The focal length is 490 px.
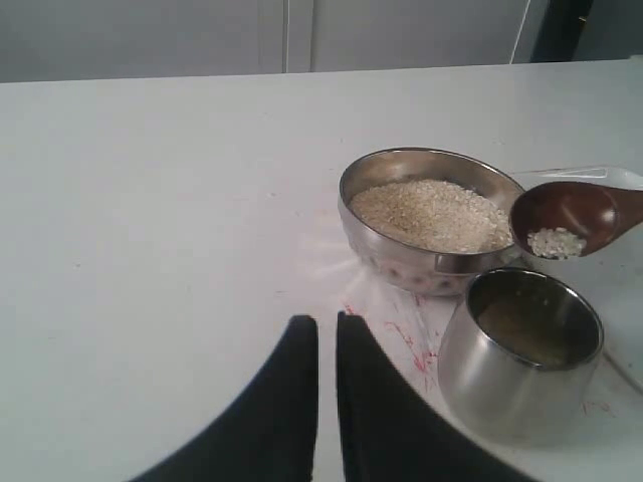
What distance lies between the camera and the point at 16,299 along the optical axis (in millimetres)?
389

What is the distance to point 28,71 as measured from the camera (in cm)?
88.0

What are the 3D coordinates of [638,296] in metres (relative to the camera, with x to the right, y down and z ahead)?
(0.274, 0.067, 0.429)

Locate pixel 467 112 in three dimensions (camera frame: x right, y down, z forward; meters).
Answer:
(0.214, -0.153, 0.717)

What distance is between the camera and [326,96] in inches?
28.82

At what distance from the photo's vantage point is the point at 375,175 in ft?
1.55

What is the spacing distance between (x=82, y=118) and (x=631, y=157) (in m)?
0.70

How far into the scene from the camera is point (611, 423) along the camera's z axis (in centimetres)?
32.9

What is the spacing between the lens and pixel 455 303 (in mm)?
400

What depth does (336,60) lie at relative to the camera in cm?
100.6

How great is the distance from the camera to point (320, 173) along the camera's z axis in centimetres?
56.1

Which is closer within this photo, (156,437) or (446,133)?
(156,437)

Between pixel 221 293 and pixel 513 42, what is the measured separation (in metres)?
0.96

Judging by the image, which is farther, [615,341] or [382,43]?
[382,43]

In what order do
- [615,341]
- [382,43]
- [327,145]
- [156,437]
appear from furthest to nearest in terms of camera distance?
[382,43] > [327,145] > [615,341] > [156,437]

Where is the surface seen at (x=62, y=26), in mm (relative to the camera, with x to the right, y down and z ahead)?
(-437, -327, 850)

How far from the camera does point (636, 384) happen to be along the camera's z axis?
1.163 feet

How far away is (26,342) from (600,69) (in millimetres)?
966

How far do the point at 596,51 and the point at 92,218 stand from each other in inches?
49.18

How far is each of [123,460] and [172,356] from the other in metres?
0.08

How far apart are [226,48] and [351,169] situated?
1.955ft

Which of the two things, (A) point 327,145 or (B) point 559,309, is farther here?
(A) point 327,145

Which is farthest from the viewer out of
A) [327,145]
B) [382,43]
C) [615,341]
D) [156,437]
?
[382,43]
